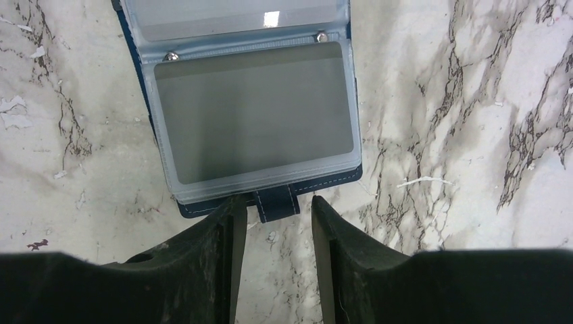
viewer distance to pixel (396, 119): 169 mm
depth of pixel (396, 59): 157 mm
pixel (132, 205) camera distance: 152 mm
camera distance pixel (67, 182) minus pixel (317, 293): -55 mm
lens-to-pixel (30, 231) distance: 145 mm
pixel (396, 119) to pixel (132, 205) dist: 153 mm
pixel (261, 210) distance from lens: 152 mm
